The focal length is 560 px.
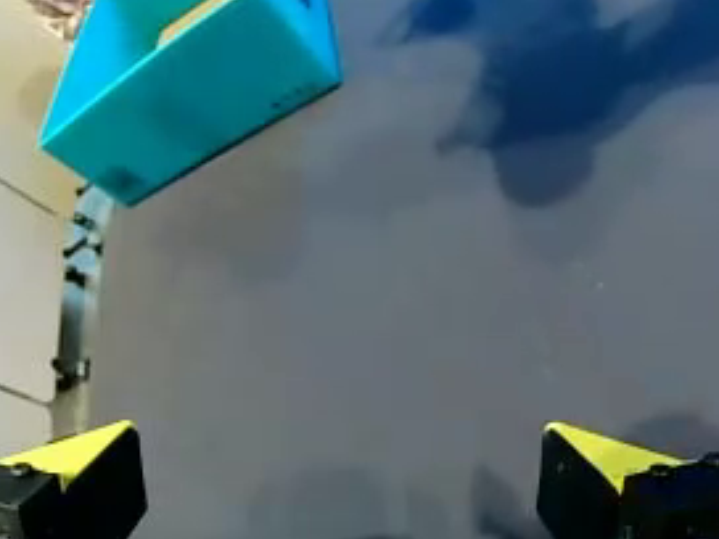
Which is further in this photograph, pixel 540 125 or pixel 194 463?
pixel 194 463

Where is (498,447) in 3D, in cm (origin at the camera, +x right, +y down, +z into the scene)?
(8.1, 10.5, 31.0)

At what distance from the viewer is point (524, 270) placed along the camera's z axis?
34.7 centimetres

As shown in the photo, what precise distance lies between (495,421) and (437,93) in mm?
271

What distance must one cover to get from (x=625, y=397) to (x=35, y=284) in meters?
2.063

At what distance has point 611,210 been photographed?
1.085ft

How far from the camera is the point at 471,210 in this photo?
38.6 centimetres

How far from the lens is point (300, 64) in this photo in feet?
1.600

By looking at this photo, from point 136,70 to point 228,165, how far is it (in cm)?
14.1

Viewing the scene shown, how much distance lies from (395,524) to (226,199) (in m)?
0.345

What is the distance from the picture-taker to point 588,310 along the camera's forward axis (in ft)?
1.036

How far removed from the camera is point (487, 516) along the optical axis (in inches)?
11.61

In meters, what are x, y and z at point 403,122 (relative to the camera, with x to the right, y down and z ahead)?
(0.037, -0.122, 0.454)

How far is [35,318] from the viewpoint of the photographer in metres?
1.782

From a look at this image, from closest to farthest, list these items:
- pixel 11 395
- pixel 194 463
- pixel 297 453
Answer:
pixel 297 453, pixel 194 463, pixel 11 395

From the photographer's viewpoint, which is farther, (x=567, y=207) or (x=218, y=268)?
(x=218, y=268)

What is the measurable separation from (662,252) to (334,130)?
0.303 m

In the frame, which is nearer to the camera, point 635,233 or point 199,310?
point 635,233

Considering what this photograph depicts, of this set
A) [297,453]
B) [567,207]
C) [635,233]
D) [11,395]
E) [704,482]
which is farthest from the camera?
[11,395]

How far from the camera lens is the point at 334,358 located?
0.394 meters

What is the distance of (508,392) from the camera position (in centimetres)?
32.1

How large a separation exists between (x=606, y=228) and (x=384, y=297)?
15.9 centimetres

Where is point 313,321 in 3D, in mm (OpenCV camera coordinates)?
(-34, 39, 417)
